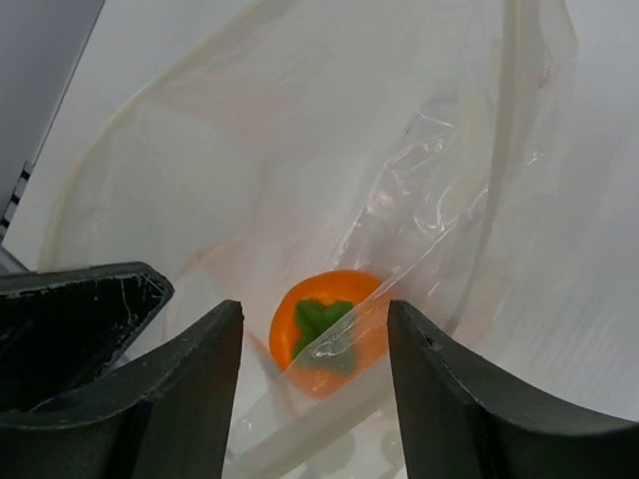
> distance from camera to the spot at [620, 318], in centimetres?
approx. 27.4 centimetres
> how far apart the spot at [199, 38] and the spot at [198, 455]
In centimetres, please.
approx. 40.7 centimetres
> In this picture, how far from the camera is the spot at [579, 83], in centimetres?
approx. 29.6 centimetres
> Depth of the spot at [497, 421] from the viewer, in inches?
approx. 2.5 inches
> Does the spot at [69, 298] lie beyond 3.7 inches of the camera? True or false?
true
